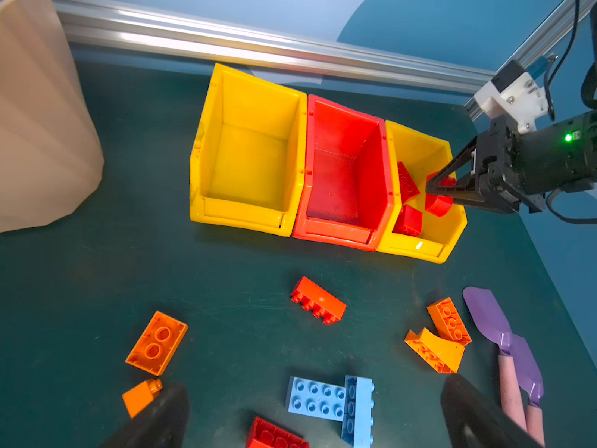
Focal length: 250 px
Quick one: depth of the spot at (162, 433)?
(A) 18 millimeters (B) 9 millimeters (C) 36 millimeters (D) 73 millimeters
D
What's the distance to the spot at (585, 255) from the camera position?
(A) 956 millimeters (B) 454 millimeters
B
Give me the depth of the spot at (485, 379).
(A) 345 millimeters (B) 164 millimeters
A
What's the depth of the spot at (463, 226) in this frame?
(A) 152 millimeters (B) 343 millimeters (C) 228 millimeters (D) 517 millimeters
B
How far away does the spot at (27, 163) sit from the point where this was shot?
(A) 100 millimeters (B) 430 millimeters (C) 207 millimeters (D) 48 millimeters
C
